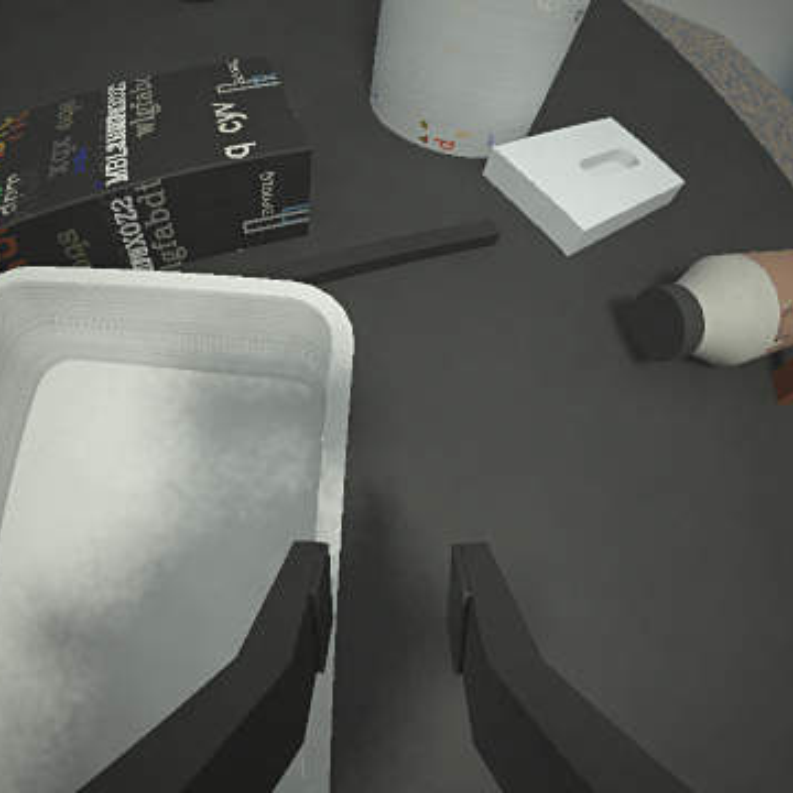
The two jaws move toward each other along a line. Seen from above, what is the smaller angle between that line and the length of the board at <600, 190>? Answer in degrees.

37

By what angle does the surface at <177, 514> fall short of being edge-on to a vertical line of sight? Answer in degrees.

90

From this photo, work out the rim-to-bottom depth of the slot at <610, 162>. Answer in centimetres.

1.0

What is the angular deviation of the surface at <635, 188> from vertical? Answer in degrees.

89

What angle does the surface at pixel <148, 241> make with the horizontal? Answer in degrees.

90

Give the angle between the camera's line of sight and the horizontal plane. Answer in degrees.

63

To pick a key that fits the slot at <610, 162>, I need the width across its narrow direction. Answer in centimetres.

1.5

